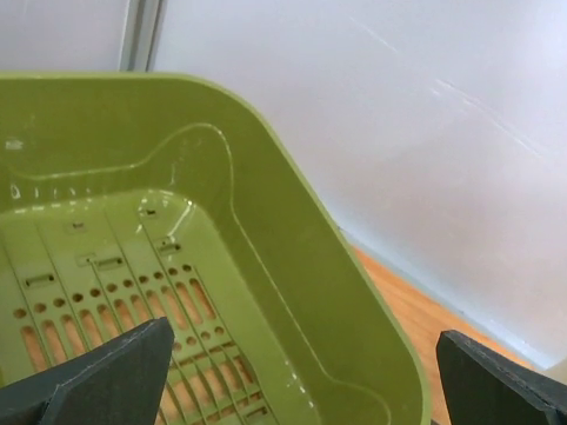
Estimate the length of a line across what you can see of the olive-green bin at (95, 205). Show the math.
Physical size ≈ 28.1 cm
Edges: (38, 370), (310, 191)
Apparent size = √((310 - 38)² + (370 - 191)²) = 326 px
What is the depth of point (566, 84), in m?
0.448
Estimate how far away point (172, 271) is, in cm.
48.7
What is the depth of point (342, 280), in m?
0.404
